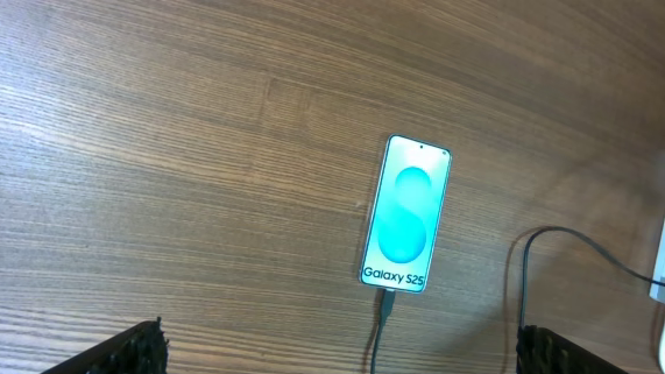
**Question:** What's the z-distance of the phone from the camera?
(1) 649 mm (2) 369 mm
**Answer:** 2

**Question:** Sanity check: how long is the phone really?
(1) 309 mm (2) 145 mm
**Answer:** 2

